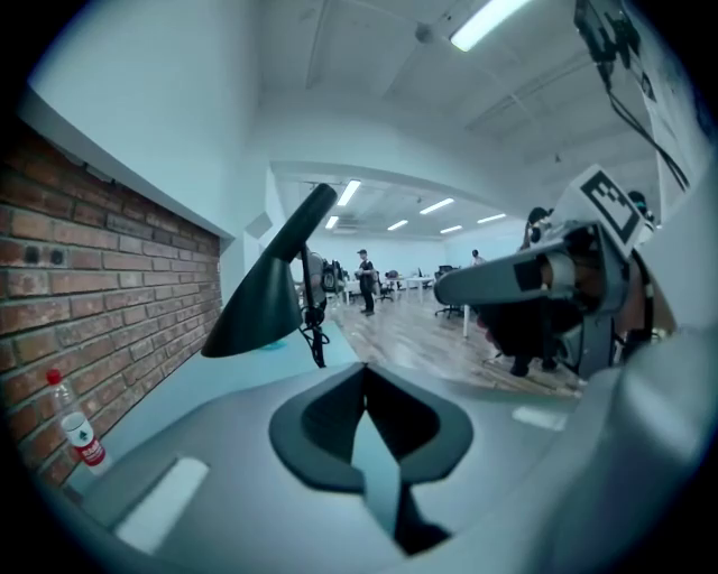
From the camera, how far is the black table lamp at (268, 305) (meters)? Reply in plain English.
It's about 0.19 m away.
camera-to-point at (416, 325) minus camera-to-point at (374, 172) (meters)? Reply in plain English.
I'd say 1.53 m.
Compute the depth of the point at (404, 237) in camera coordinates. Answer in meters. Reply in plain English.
Looks like 4.80 m.
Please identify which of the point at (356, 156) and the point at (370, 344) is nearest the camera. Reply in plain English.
The point at (356, 156) is the nearer one.
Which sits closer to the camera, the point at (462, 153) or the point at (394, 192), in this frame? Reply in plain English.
Pretty sure it's the point at (462, 153).
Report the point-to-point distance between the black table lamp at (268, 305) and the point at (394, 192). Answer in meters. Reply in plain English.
They're about 4.31 m apart.
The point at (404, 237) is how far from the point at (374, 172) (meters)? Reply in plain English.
They're about 3.47 m apart.
